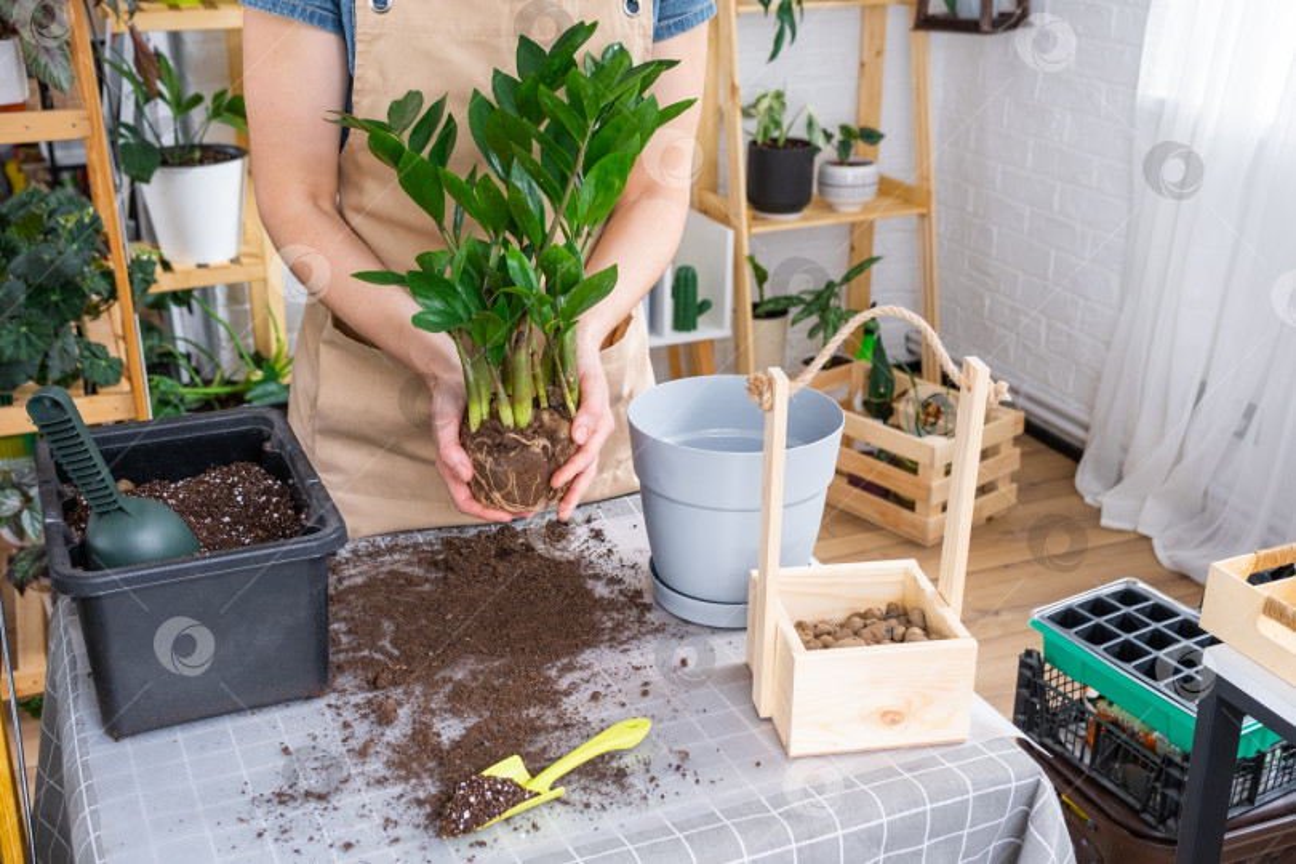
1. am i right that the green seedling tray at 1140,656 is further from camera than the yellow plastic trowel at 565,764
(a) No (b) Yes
b
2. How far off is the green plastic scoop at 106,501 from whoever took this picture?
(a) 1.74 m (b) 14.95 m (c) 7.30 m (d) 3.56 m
a
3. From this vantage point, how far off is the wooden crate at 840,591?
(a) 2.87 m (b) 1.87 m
b
